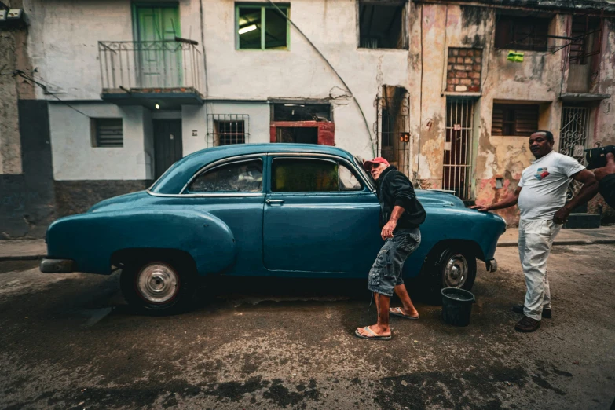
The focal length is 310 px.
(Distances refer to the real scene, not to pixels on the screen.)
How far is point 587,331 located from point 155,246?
4.56 meters

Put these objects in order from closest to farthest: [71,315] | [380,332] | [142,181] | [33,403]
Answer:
[33,403] → [380,332] → [71,315] → [142,181]

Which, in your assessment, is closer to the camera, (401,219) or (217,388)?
(217,388)

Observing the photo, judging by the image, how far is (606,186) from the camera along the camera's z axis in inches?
85.3

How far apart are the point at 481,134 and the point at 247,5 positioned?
7.64m

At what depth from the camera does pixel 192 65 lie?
26.3 feet

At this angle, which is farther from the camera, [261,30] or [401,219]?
[261,30]

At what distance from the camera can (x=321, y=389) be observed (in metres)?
2.25

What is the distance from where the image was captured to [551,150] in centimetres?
329

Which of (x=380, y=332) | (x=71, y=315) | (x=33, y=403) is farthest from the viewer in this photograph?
(x=71, y=315)

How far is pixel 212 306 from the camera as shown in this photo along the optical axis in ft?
12.0

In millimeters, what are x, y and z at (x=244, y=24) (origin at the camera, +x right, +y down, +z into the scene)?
(-1748, -5013, 8516)

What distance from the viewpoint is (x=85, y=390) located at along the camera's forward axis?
223cm

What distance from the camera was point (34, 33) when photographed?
7949 mm

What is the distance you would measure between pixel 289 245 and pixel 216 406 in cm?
165

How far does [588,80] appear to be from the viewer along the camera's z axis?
9.74 metres

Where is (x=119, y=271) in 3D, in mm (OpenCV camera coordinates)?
(-3094, 1094, 5047)

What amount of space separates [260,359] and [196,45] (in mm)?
8170

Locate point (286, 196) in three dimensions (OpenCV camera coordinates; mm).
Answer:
(-238, -92, 3430)

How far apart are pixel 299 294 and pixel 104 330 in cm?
217

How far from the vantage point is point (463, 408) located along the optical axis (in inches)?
81.4

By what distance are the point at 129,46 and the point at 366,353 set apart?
936cm
